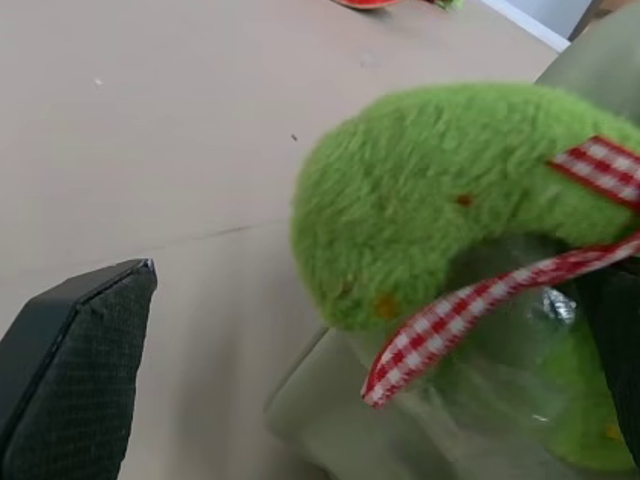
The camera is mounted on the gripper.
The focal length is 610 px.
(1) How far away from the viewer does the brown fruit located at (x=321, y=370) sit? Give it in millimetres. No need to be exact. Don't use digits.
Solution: Not visible
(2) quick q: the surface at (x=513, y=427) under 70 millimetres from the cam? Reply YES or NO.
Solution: NO
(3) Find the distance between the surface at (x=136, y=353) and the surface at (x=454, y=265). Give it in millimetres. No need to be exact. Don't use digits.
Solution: Fifty-one millimetres
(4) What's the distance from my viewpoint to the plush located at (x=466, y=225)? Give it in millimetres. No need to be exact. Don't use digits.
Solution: Eighty-eight millimetres
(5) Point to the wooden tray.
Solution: No wooden tray visible
